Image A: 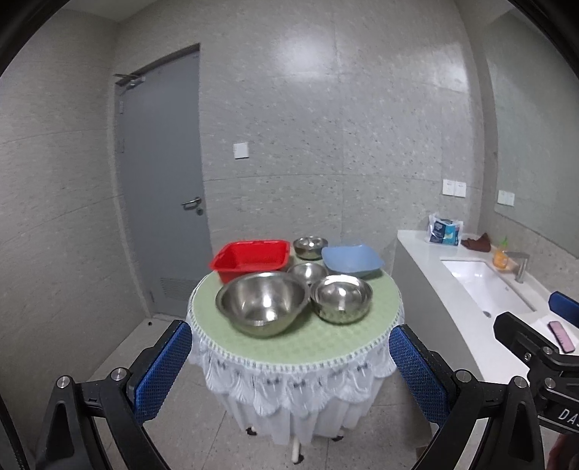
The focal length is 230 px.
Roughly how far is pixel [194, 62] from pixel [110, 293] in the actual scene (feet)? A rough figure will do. Approximately 7 ft
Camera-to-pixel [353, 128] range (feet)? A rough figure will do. Approximately 4 ft
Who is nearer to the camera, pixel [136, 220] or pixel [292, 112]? Pixel [292, 112]
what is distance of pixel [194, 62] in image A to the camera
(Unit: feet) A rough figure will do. Approximately 4 ft
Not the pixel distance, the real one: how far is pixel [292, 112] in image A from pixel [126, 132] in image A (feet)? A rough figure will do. Approximately 5 ft
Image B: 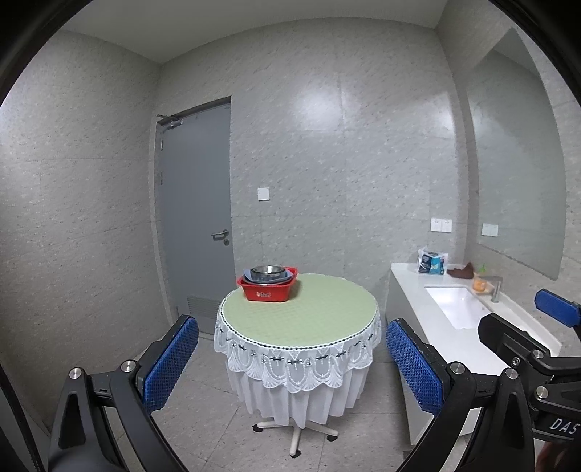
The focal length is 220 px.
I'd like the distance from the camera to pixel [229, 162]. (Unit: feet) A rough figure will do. Approximately 5 ft
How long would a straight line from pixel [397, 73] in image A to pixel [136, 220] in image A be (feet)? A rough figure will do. Approximately 8 ft
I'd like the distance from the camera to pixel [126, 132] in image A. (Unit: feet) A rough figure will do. Approximately 5 ft
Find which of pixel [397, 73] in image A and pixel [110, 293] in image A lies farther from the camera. Pixel [110, 293] in image A
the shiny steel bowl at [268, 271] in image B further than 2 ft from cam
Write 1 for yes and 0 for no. 1
